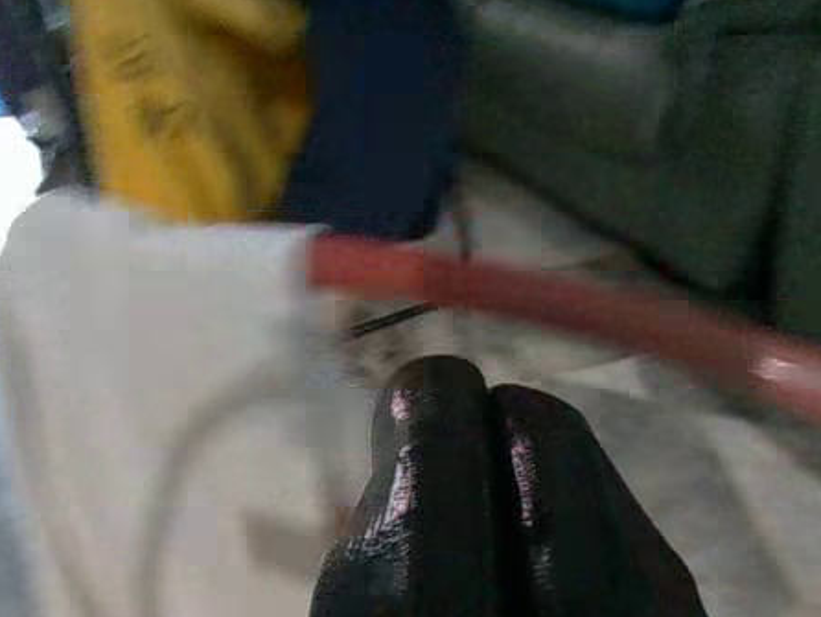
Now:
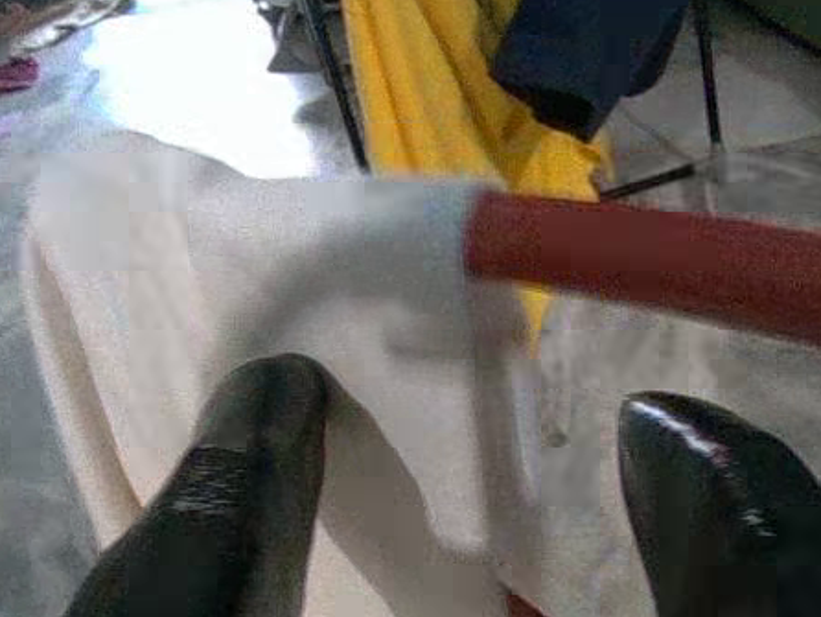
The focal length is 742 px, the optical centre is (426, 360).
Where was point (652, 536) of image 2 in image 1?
on the gripper
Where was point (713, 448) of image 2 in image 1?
on the gripper
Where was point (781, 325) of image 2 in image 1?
on the gripper
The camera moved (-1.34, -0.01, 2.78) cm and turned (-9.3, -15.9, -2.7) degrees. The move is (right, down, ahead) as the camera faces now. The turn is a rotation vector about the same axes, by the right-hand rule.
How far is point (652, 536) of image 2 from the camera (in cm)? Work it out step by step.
Same point in image 1: it moves with the camera, so can't triangulate
Depth ≈ 8.6 cm
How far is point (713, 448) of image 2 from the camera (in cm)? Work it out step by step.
Same point in image 1: it moves with the camera, so can't triangulate
Depth ≈ 7.8 cm
